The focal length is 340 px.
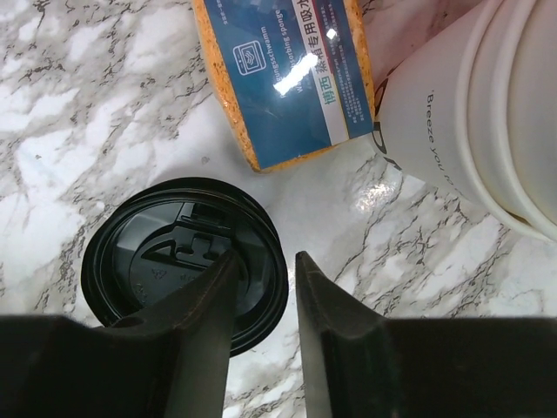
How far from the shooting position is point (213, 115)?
0.623 feet

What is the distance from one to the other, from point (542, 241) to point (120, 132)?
281 mm

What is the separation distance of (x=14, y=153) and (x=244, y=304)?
14.8 cm

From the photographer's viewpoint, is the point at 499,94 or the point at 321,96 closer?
the point at 499,94

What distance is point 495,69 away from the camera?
0.08m

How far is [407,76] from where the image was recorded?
0.14 meters

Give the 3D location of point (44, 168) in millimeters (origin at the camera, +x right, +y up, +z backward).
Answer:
(-130, 24, -185)

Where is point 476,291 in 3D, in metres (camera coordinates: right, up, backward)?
(0.136, -0.054, -0.236)

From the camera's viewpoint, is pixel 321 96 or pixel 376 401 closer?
pixel 376 401

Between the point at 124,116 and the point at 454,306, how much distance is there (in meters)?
0.24

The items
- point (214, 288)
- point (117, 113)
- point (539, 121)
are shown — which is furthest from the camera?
point (117, 113)

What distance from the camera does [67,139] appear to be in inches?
7.22

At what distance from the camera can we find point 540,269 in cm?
23.8

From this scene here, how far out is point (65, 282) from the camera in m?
0.20

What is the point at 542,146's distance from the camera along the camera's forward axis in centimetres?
6.9

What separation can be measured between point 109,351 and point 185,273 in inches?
5.04

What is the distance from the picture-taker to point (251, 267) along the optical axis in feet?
0.56
